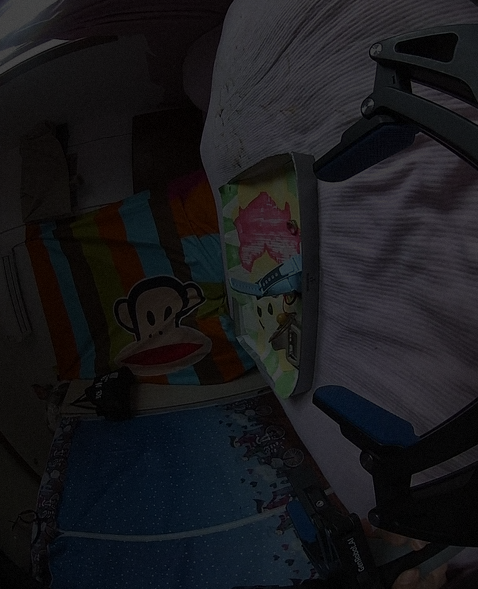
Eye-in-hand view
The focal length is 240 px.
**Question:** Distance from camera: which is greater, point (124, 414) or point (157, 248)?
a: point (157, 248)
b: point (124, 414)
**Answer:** a

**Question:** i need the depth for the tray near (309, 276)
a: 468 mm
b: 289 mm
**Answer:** b

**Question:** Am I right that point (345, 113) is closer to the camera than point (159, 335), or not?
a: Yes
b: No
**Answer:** a

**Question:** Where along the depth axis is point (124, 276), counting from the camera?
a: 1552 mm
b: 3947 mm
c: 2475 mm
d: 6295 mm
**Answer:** a

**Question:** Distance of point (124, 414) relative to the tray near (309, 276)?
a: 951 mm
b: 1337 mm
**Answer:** b

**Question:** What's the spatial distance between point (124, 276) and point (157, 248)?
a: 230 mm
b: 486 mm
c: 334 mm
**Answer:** c

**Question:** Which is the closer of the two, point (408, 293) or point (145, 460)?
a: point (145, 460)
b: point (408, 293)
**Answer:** b

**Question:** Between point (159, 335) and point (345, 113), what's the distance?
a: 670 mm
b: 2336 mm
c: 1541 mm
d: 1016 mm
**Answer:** c

